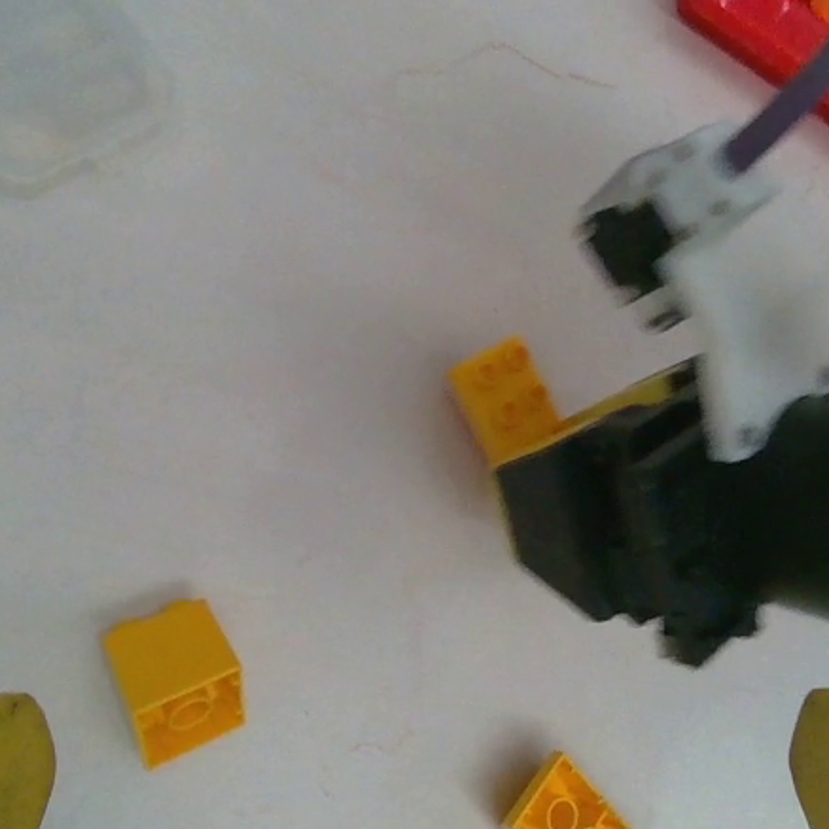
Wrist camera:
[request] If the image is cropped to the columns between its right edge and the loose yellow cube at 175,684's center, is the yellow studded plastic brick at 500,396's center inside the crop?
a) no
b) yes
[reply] b
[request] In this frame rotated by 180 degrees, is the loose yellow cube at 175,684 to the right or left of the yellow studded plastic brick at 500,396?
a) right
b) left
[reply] a
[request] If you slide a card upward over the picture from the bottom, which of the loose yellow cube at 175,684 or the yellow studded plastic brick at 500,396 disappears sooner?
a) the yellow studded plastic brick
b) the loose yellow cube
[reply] b
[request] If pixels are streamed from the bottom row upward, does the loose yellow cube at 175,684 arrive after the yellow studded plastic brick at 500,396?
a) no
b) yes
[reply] a
